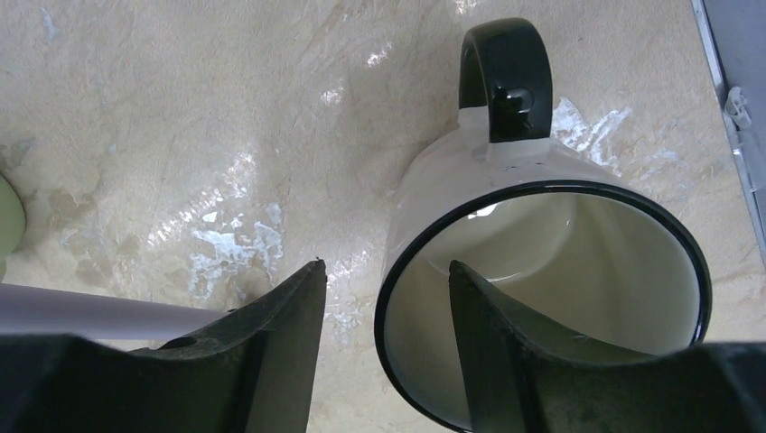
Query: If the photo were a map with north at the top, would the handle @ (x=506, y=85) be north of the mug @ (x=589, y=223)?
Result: yes
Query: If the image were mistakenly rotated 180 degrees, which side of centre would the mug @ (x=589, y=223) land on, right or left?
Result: left
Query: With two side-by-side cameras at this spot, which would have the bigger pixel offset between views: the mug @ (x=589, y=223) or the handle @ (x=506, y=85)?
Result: the handle
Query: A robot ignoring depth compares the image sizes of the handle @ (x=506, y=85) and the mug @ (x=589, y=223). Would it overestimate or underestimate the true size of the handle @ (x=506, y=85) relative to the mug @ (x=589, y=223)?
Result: overestimate
